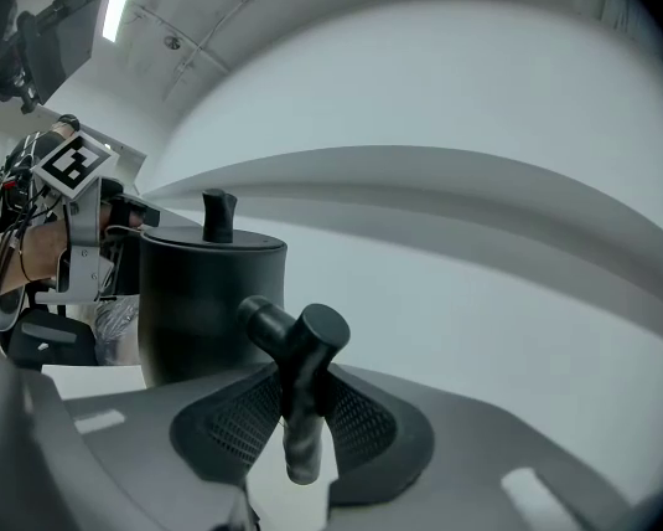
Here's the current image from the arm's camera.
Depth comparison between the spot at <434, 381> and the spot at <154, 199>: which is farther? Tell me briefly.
The spot at <154, 199> is the farther one.

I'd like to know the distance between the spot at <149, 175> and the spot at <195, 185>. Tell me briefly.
roughly 1980 millimetres

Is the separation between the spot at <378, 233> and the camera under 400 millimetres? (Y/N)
N.

